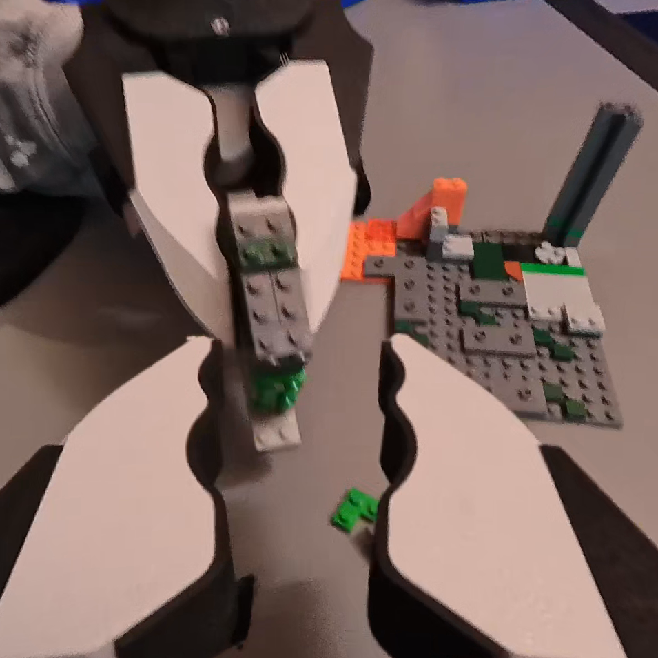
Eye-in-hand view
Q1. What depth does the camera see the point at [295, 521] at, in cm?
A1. 20.4cm

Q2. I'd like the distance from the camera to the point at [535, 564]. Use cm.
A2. 7.2cm

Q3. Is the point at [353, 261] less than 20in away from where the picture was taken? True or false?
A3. true

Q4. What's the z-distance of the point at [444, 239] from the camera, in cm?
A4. 29.6cm

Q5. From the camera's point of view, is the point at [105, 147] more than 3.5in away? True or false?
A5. true

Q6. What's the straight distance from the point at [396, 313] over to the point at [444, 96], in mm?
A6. 253mm

